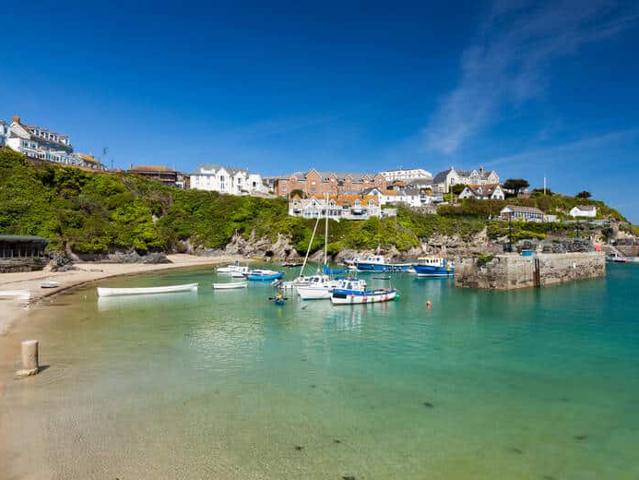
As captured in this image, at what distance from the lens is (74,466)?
31.3ft

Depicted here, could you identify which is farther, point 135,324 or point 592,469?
point 135,324

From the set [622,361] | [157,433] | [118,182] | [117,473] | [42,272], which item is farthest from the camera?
[118,182]

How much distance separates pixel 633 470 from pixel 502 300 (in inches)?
976

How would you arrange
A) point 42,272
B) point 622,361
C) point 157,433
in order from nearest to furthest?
point 157,433 < point 622,361 < point 42,272

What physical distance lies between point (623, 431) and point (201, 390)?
13106 millimetres

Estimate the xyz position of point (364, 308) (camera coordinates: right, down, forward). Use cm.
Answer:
(341, 514, 3023)

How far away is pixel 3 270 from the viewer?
4308 cm

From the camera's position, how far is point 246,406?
12891 mm

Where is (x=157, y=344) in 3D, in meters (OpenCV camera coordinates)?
(-7.93, 5.14, 20.28)

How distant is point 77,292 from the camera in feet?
121

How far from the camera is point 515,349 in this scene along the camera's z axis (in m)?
19.4

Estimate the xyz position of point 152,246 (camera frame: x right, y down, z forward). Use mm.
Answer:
(-26320, 1111, 65441)

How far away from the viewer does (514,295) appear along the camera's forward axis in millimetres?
35140

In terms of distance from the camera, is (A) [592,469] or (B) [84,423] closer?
(A) [592,469]

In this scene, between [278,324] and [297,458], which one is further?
[278,324]

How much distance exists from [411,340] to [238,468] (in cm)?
1338

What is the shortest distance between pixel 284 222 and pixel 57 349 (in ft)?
189

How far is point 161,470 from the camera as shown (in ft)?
31.0

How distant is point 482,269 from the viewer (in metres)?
39.5

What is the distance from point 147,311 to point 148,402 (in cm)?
1694

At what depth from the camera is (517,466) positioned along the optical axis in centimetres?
955

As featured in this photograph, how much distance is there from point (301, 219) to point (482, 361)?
202ft
